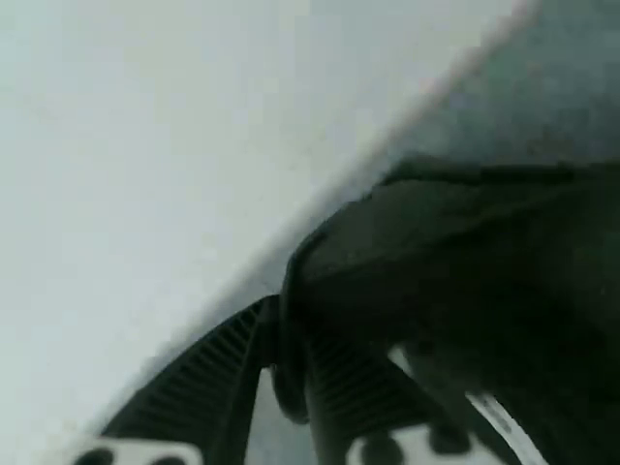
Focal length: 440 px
Operator: camera to the spot at pixel (40, 373) longer than camera to the spot at pixel (269, 70)? Yes or no?
Robot: yes
Operator: Give me the direct distance from the spot at pixel (269, 70) to the spot at pixel (372, 388). I need it in millimeters.
Robot: approx. 210 mm
Operator: From where the camera sits, does the spot at pixel (145, 359) lie nearer than the spot at pixel (58, 317)? Yes or no?
Robot: no
Operator: the depth at the spot at pixel (516, 116), in millimeters?
Robot: approx. 270 mm
